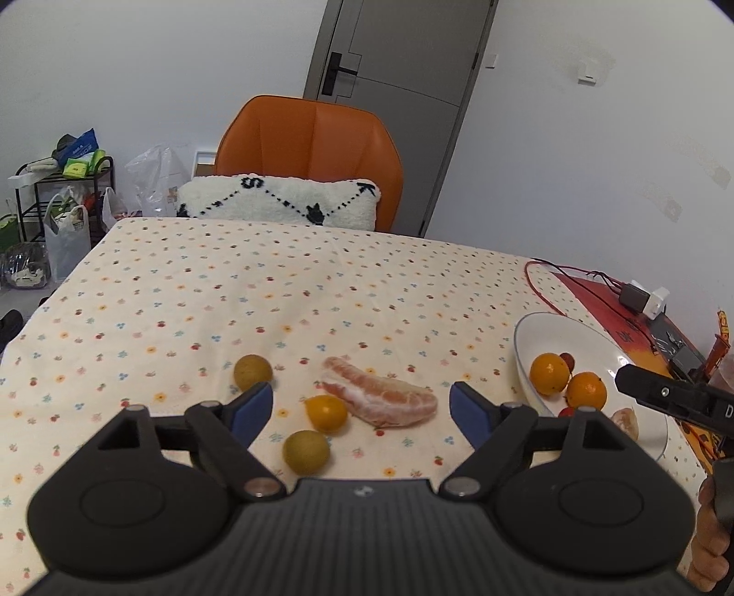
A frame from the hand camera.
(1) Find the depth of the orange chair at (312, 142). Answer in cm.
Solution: Roughly 81.8 cm from the viewpoint.
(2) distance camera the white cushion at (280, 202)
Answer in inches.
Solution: Close to 27.9 in.
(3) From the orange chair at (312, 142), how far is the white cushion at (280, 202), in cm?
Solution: roughly 23.5 cm
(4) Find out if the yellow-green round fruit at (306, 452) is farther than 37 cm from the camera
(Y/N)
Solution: N
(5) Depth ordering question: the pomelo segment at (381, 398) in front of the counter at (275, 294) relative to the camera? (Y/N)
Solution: Y
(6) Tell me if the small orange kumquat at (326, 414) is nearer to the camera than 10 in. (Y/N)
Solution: Y
